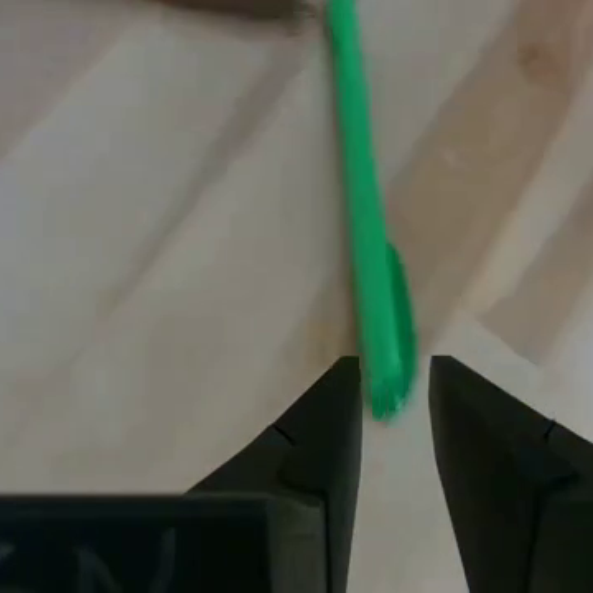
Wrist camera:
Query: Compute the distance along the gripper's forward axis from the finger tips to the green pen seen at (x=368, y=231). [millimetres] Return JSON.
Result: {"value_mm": 70}
